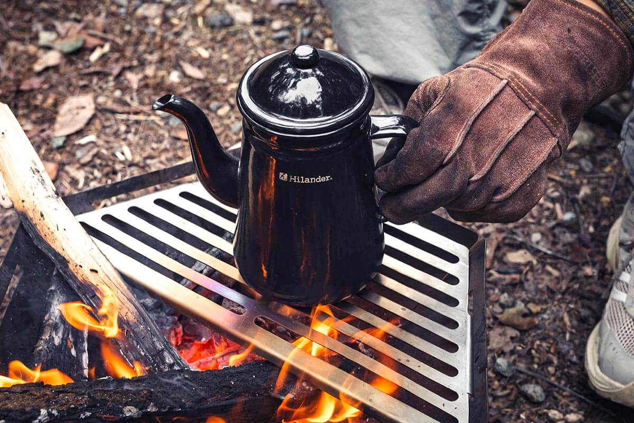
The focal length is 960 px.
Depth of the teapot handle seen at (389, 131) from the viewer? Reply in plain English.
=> The teapot handle seen at (389, 131) appears at a camera distance of 0.684 m.
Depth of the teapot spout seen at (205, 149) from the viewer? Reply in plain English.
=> The teapot spout seen at (205, 149) appears at a camera distance of 0.719 m.
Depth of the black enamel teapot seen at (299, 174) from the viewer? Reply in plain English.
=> The black enamel teapot seen at (299, 174) appears at a camera distance of 0.661 m.
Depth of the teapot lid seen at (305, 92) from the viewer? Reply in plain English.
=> The teapot lid seen at (305, 92) appears at a camera distance of 0.642 m.
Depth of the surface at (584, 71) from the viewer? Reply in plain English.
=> The surface at (584, 71) appears at a camera distance of 0.735 m.
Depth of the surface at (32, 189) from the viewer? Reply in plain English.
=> The surface at (32, 189) appears at a camera distance of 0.790 m.
